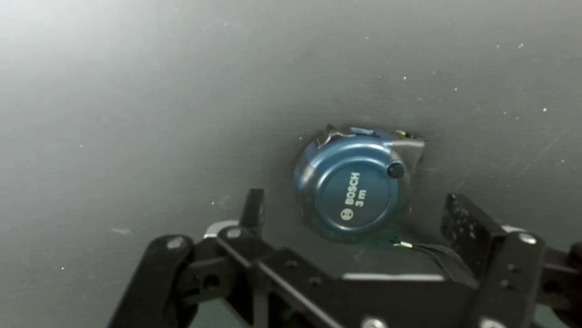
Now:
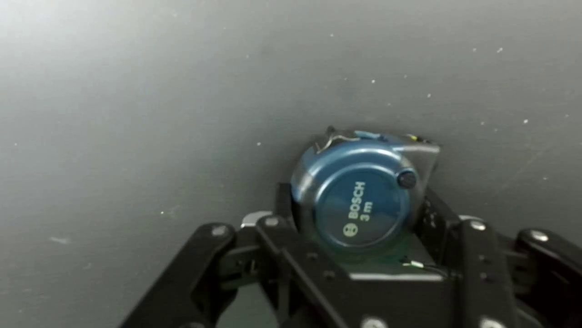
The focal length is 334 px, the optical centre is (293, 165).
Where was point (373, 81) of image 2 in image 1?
[404, 77]
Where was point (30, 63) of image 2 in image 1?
[97, 73]
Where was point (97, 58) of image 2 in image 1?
[157, 66]
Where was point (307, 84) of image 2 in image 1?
[345, 83]
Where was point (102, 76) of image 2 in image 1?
[160, 82]
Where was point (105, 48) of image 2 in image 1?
[164, 58]
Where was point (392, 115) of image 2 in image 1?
[421, 108]
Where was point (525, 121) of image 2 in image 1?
[544, 109]
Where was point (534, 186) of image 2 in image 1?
[551, 169]
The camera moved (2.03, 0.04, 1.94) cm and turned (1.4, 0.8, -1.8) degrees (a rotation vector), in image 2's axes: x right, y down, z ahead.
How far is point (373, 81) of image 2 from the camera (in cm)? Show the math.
In image 1: (404, 77)
Lens distortion: small
With the camera's turn undone = (404, 77) rotated by (-1.4, -0.8, 1.8) degrees = (401, 89)
Shift in x = 401 - 373 = 28 px
Pixels from centre = 401 - 293 = 108 px
Depth = (focal length * move right - pixels from centre * move ahead) / shift = (334 * 2.03 - 108 * 1.94) / 28 = (678.02 - 209.52) / 28 = 468.5 / 28 = 16.7 cm
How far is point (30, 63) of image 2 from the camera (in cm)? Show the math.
In image 1: (97, 73)
Lens distortion: small
With the camera's turn undone = (97, 73) rotated by (-1.4, -0.8, 1.8) degrees = (95, 75)
Shift in x = 95 - 30 = 65 px
Pixels from centre = 95 - 293 = -198 px
Depth = (focal length * move right - pixels from centre * move ahead) / shift = (334 * 2.03 - (-198) * 1.94) / 65 = (678.02 - (-384.12)) / 65 = 1062.14 / 65 = 16.3 cm
